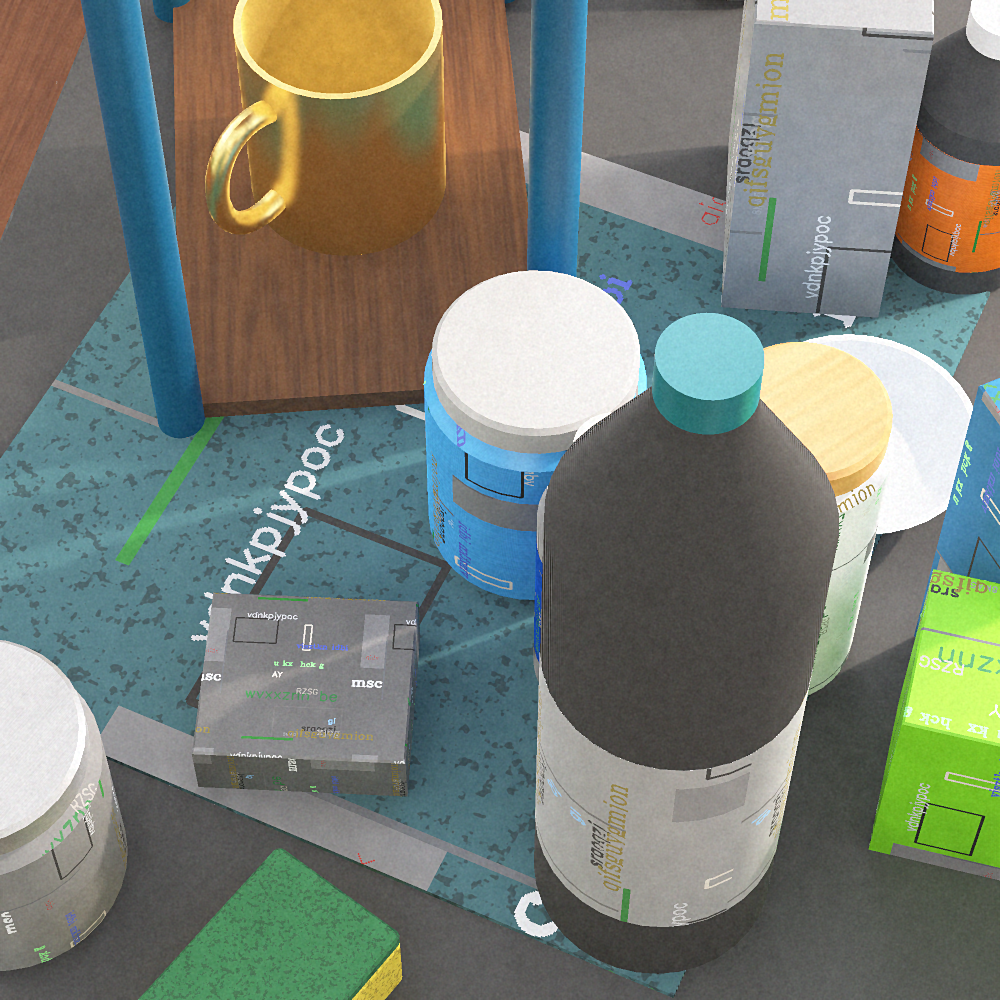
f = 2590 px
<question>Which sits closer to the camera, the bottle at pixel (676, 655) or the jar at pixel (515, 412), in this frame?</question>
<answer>bottle</answer>
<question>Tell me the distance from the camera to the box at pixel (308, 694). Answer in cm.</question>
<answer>97</answer>
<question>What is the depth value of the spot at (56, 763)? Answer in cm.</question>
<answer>88</answer>
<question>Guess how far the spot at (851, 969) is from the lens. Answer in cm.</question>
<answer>94</answer>
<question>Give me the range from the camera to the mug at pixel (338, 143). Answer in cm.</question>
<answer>105</answer>
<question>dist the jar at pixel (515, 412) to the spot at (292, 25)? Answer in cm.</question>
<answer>26</answer>
